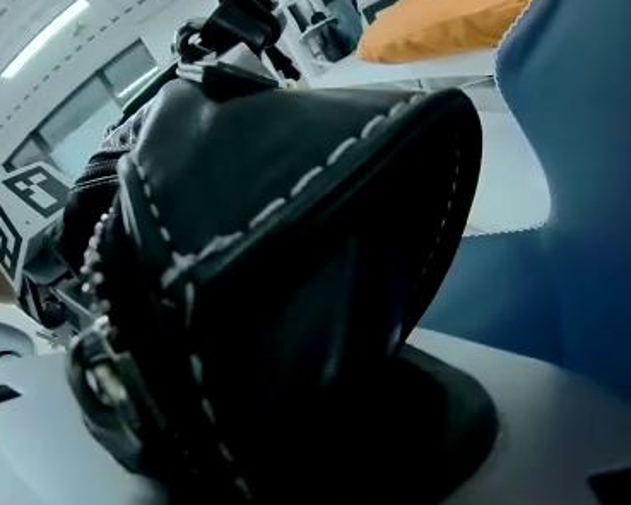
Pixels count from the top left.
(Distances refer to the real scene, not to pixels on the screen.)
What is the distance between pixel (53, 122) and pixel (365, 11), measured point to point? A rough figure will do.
About 5.0 m
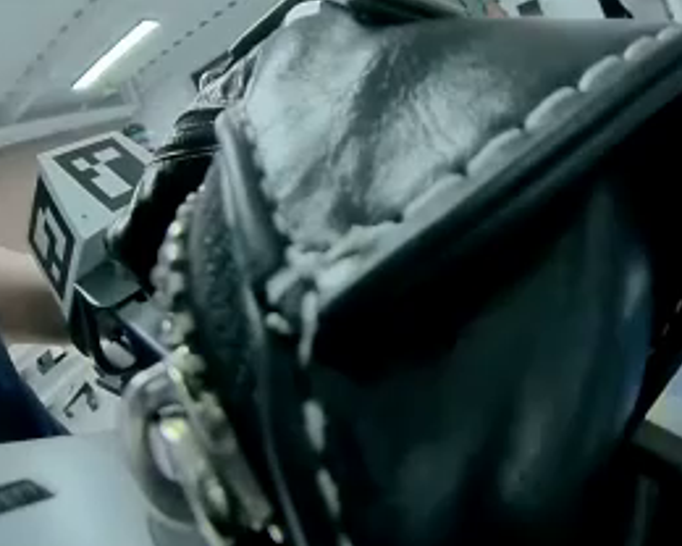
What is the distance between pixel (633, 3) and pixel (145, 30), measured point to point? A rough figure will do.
About 5.0 m
